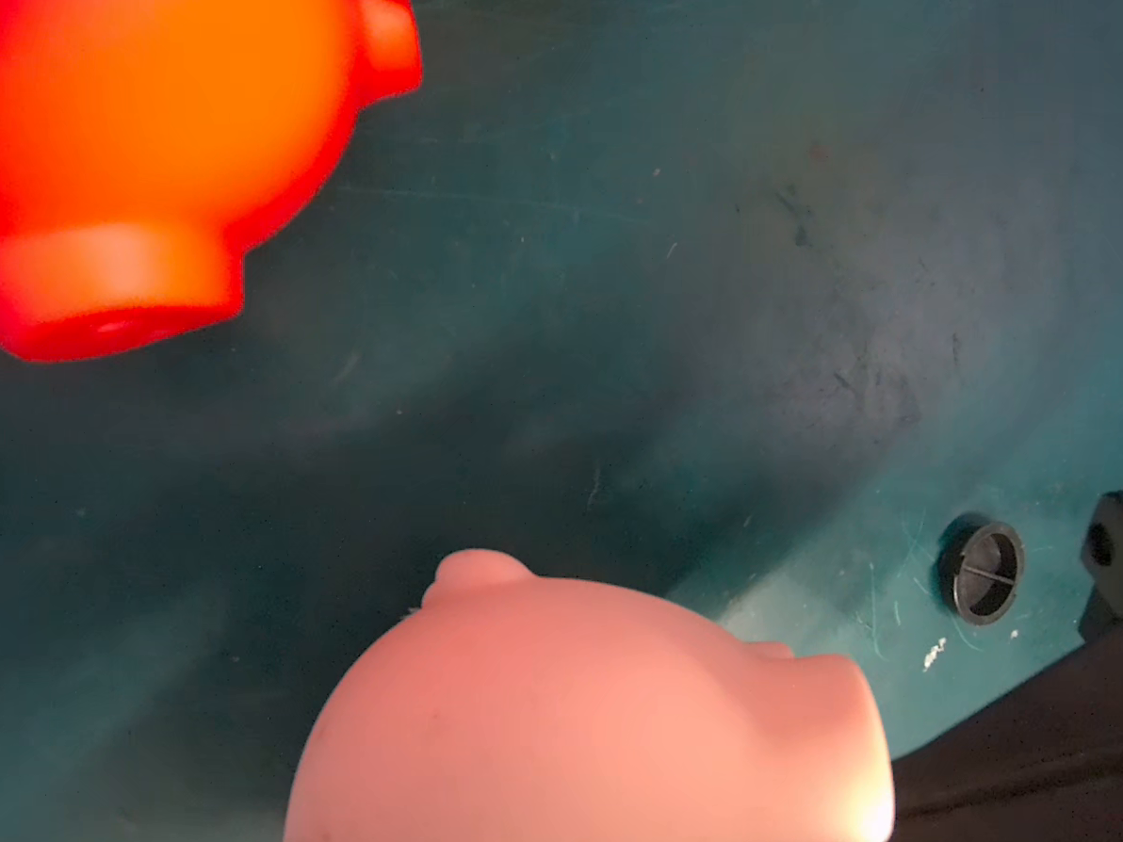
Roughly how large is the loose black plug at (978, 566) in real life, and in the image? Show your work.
Physical size ≈ 3.3 cm
Edge pixels: (960, 617), (995, 521)
Size in pixels = √((995 − 960)² + (617 − 521)²) = 102 px
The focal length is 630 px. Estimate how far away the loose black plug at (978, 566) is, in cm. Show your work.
Distance = focal length × physical size / size in pixels = 630 × 3.3 / 102 = 20.4 cm
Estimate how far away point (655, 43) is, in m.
0.156
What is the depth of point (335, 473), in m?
0.144
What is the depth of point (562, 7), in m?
0.147
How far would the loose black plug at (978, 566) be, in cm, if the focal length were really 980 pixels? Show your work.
Distance = focal length × physical size / size in pixels = 980 × 3.3 / 102 = 31.7 cm
